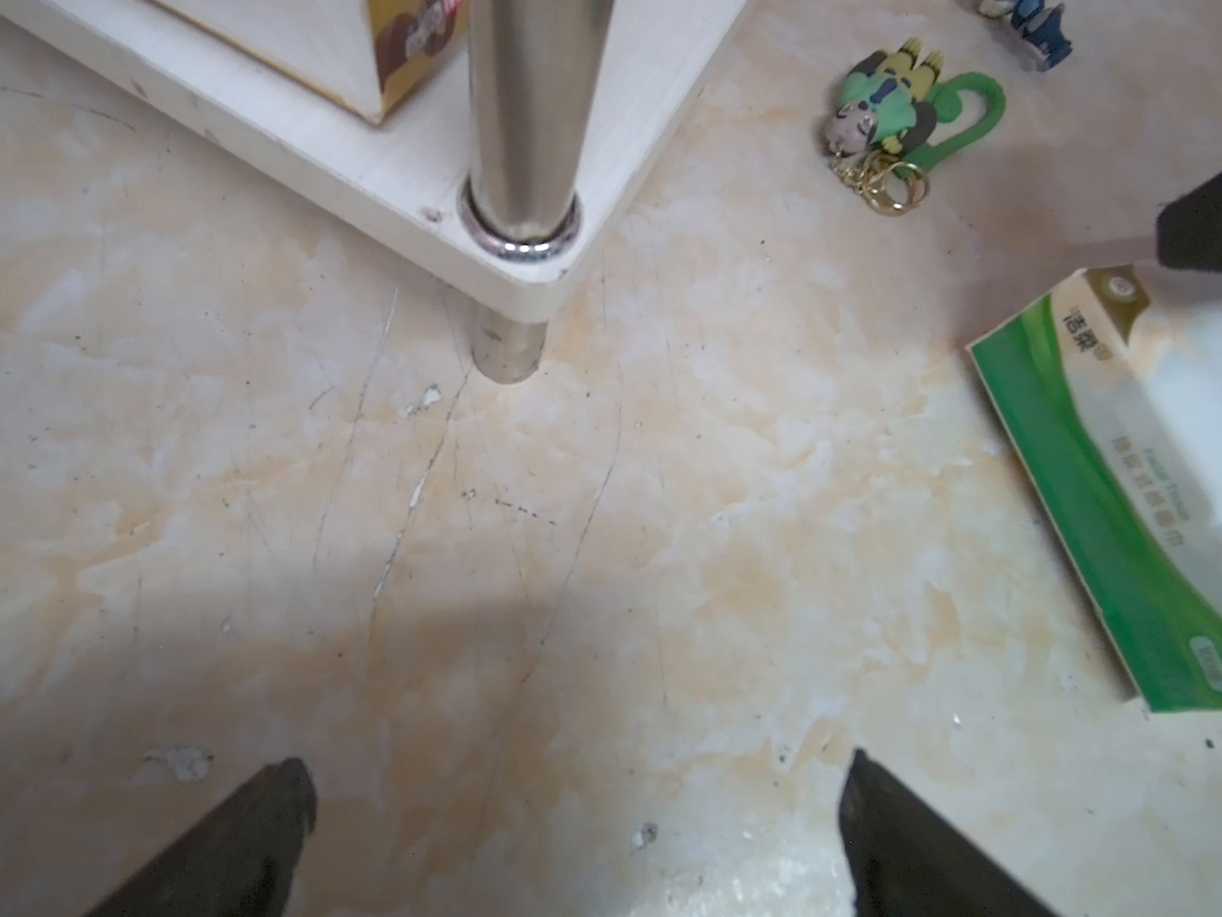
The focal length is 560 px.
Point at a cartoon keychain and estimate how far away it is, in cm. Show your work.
Location: (887, 116)
Opposite edges: (854, 67), (946, 158)
Span in the image = sqrt((946 - 854)^2 + (158 - 67)^2) = 129 px
True span: about 6.0 cm
Distance from the camera = focal length * true span / span in the image = 560 * 6.0 / 129 = 26.0 cm
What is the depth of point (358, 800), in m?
0.15
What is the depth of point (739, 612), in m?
0.18
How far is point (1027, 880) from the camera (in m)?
0.17
